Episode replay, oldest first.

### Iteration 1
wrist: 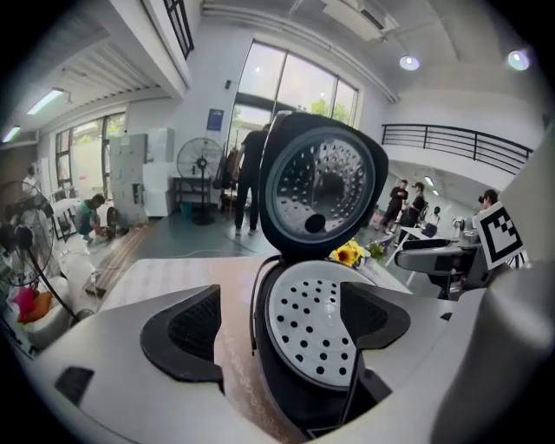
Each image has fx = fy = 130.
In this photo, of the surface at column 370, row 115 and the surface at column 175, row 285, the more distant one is the surface at column 370, row 115.
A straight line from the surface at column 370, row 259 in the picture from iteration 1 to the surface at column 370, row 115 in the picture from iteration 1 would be 5.090 m long.
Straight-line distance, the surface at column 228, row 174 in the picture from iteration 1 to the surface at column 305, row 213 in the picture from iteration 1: 2.586 m.

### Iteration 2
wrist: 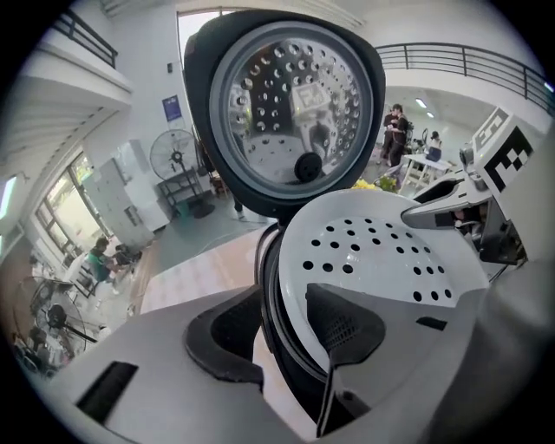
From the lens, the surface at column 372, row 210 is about 0.185 m away.

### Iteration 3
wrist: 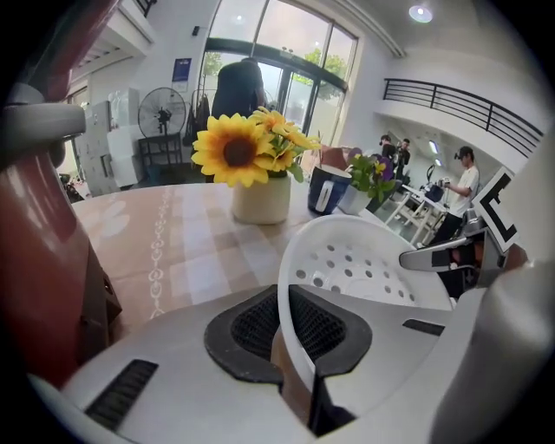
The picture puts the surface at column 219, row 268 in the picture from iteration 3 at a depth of 0.138 m.
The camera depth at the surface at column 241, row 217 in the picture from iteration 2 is 1.890 m.
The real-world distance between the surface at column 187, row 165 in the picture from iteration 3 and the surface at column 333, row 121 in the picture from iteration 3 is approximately 3.898 m.
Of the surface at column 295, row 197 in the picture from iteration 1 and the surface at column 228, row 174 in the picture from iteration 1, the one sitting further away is the surface at column 228, row 174 in the picture from iteration 1.
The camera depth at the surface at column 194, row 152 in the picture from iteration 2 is 2.090 m.
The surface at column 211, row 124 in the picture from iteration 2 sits 0.099 m from the camera.
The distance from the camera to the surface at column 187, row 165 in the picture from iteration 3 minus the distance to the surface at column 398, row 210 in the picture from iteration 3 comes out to 0.745 m.
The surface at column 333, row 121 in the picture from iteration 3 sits 3.077 m from the camera.
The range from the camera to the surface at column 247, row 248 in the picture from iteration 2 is 0.438 m.
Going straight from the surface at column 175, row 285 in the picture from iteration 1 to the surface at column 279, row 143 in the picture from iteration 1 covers 0.490 m.
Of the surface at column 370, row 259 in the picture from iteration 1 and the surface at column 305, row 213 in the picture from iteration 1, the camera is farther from the surface at column 370, row 259 in the picture from iteration 1.
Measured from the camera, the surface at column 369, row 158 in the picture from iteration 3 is 0.223 m away.
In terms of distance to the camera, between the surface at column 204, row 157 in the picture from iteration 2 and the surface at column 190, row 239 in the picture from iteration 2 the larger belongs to the surface at column 204, row 157 in the picture from iteration 2.
